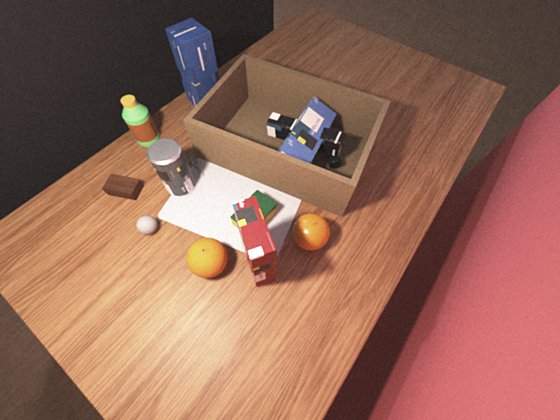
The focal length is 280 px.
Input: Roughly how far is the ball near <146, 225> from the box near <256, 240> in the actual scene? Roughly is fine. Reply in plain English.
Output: About 28 centimetres, straight-line.
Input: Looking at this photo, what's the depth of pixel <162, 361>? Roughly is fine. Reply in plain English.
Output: About 47 centimetres.
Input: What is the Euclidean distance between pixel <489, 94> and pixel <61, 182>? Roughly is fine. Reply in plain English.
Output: Straight line: 118 centimetres.
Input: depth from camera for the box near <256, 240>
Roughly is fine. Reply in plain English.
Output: The camera is 40 centimetres from the box near <256, 240>.
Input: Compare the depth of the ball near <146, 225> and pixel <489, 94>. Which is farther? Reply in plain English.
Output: That's pixel <489, 94>.
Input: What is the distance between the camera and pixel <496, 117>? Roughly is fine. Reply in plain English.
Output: I'd say 169 centimetres.
